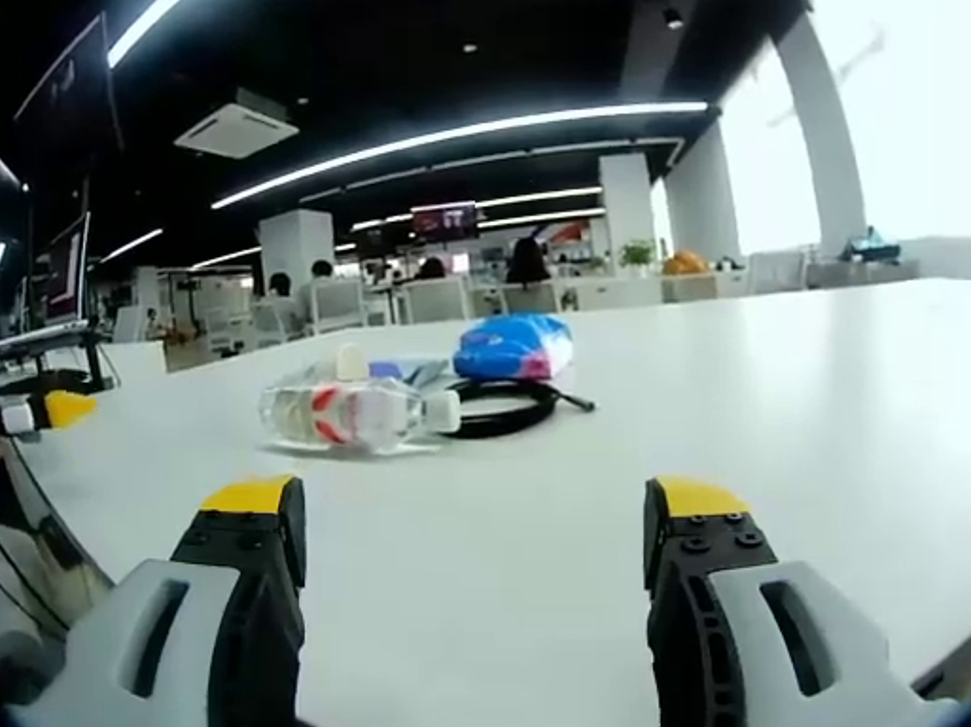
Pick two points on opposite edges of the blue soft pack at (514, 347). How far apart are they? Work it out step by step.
True size ≈ 14.8 cm
Opposite edges: (460, 347), (572, 347)
Size in the image = 572 − 460 = 112 px
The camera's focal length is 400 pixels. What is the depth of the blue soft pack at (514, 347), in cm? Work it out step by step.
Depth = focal length × true size ÷ size in the image = 400 × 14.8 ÷ 112 = 52.9 cm
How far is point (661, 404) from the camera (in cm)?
33.3
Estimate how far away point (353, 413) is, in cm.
30.0
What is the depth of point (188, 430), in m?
0.362
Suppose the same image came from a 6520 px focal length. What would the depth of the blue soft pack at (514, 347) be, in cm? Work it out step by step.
Depth = focal length × true size ÷ size in the image = 6520 × 14.8 ÷ 112 = 861.6 cm
